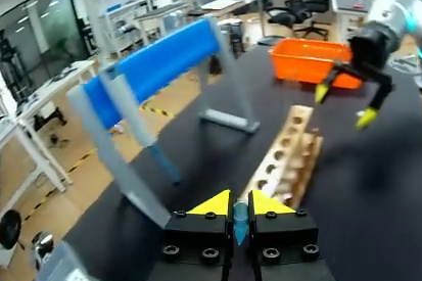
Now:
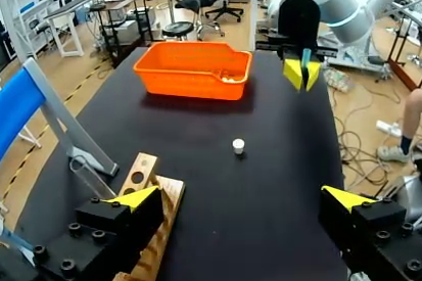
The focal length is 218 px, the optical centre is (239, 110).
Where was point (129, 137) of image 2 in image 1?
[264, 107]
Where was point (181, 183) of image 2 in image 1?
[320, 138]
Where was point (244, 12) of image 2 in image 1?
[330, 33]
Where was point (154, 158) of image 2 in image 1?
[309, 109]
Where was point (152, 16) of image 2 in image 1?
[243, 29]
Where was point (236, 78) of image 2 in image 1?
hidden
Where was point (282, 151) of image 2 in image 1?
[391, 126]
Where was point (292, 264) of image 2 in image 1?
[404, 204]
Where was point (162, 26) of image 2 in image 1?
[254, 39]
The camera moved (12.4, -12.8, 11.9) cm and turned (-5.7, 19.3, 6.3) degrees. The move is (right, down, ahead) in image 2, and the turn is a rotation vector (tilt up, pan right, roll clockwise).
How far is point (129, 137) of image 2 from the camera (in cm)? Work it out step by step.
Match in image 1: (264, 107)
Lens distortion: too large to triangulate
Depth by eye ≈ 45.7 cm
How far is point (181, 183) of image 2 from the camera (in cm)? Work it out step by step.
Match in image 1: (320, 138)
Lens distortion: too large to triangulate
Depth by eye ≈ 36.5 cm
